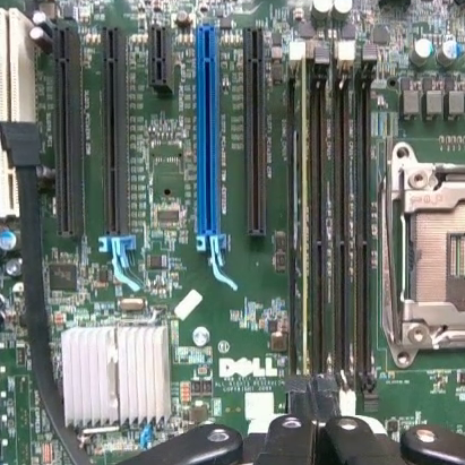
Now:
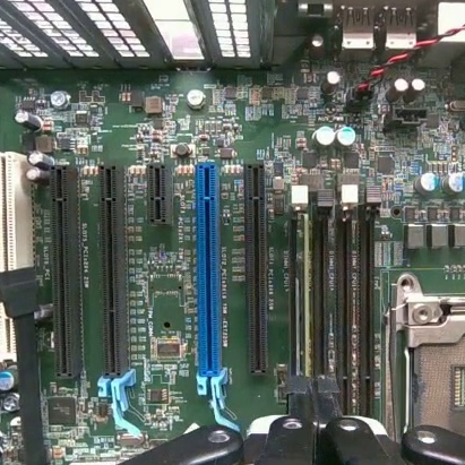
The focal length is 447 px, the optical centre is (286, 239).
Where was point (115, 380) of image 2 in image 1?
[116, 237]
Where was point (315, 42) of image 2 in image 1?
out of view
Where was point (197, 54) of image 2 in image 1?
out of view
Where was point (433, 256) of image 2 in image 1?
[428, 127]
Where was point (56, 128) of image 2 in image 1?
out of view
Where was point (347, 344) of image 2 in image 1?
[344, 212]
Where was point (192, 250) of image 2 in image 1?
[193, 118]
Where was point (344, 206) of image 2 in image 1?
[341, 67]
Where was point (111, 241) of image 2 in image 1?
[113, 101]
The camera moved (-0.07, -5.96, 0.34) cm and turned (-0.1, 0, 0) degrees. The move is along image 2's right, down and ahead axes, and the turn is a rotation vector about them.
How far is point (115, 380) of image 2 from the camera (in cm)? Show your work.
Same point in image 1: (116, 237)
Lens distortion: small
Without the rotation = (116, 237) rotated by (0.1, 0, 0) degrees = (116, 236)
Shift in y = 236 - 380 = -144 px
Pixels from centre = 236 - 239 = -3 px
Depth = (focal length * move down - pixels from centre * move ahead) / shift = (447 * (-5.96) - (-3) * 0.34) / (-144) = (-2664.12 - (-1.02)) / (-144) = -2663.1 / (-144) = 18.5 cm
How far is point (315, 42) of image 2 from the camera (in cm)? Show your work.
Same point in image 1: out of view, so can't triangulate
Estimated depth ≈ 18.5 cm
